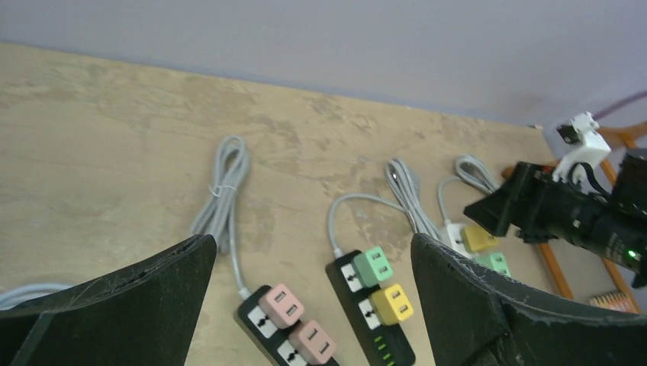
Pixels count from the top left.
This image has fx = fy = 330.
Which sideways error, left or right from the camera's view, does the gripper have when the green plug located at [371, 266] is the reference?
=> left
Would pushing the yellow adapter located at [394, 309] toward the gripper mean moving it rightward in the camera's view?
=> no
